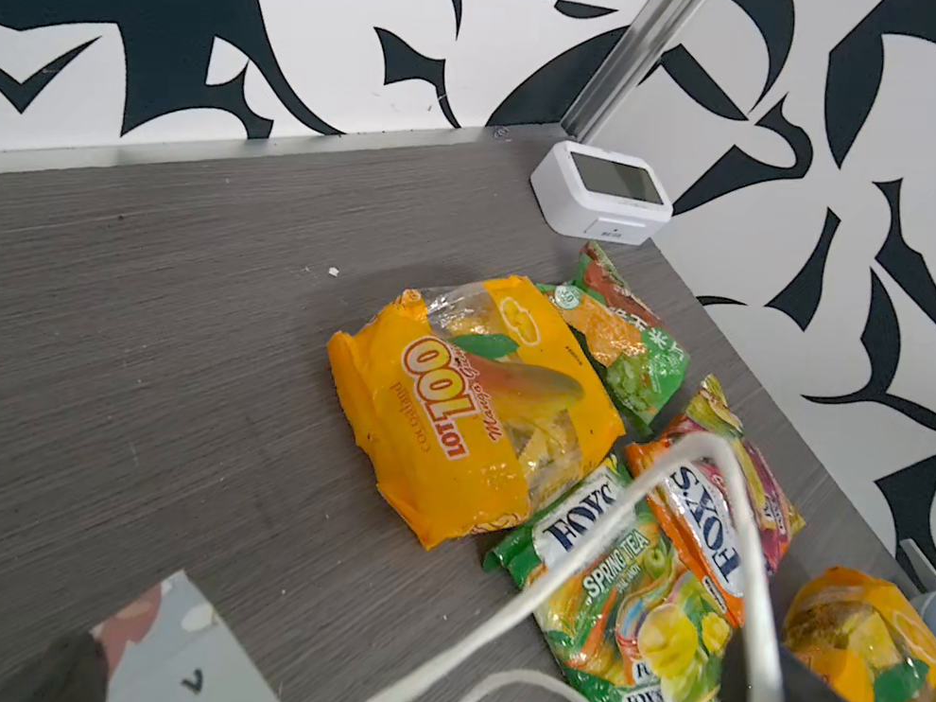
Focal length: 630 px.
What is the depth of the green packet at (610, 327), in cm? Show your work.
Actual size ≈ 12.2 cm
Edge pixels: (571, 279), (669, 399)
Size in pixels = √((669 − 571)² + (399 − 279)²) = 155 px
Distance = focal length × actual size ÷ size in pixels = 630 × 12.2 ÷ 155 = 49.6 cm
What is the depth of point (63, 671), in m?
0.086
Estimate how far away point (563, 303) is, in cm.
48.9
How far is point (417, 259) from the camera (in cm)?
50.1
